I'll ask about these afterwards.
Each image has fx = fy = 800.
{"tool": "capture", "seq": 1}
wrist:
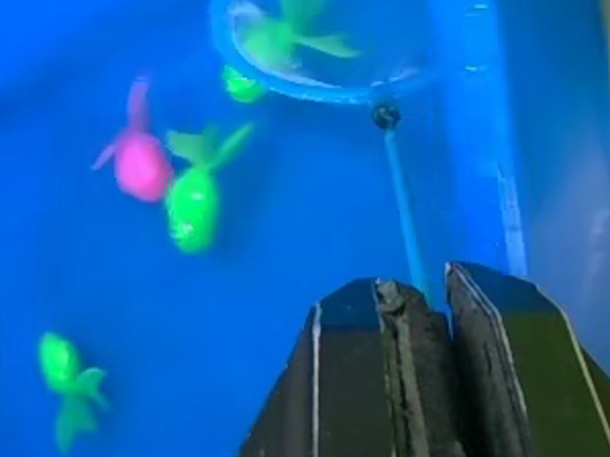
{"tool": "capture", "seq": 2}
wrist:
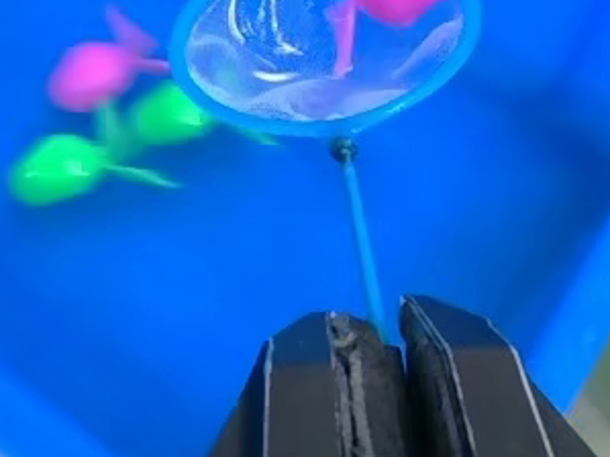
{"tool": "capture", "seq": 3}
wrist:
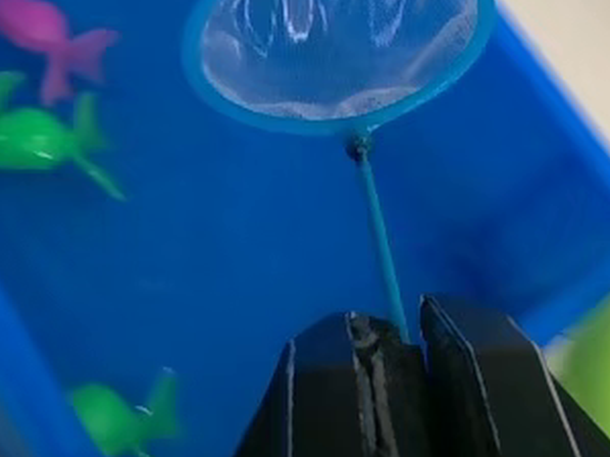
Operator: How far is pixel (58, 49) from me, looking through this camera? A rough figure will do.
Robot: It's 246 mm away.
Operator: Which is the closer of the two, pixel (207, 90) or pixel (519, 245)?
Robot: Should be pixel (207, 90).
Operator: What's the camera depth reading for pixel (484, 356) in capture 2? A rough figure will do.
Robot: It's about 71 mm away.
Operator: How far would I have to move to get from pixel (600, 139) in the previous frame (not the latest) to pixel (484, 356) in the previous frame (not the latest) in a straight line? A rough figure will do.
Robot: Close to 186 mm.
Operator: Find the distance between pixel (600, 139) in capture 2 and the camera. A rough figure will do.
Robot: About 238 mm from the camera.
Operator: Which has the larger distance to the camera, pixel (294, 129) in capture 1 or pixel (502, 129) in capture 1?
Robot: Pixel (294, 129) in capture 1 is further away.
